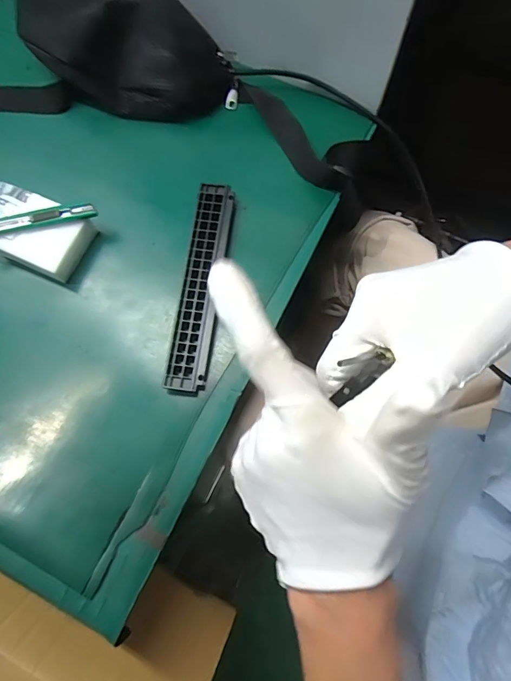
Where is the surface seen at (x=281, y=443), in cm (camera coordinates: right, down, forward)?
(1.1, 4.6, 19.1)

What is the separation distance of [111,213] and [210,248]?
0.455 feet

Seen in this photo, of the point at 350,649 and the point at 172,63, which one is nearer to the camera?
the point at 350,649

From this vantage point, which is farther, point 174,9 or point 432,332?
point 174,9

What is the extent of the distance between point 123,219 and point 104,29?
0.200m

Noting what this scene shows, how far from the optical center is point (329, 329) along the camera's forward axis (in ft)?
2.310

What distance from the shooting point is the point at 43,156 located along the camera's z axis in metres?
0.526

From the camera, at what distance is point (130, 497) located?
41.0 cm

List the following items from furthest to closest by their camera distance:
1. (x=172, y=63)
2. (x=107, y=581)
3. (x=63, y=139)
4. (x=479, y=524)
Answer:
(x=63, y=139) > (x=172, y=63) > (x=107, y=581) > (x=479, y=524)

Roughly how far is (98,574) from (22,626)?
15.9cm

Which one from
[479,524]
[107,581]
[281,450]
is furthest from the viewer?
[107,581]

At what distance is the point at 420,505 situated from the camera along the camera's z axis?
335 millimetres

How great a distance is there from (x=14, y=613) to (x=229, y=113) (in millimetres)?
617

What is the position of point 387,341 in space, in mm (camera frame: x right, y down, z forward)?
(64, 0, 207)

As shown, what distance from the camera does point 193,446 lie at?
42.8cm

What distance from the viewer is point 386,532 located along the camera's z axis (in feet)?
0.616

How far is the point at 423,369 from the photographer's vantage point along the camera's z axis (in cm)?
18.9

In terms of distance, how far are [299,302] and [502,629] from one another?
0.520 meters

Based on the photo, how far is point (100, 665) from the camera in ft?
1.511

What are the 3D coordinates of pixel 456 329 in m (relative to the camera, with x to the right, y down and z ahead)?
(0.091, -0.005, 0.194)

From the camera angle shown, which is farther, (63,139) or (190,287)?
(63,139)

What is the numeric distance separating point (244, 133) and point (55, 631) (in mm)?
598

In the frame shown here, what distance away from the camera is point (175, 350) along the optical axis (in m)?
0.432
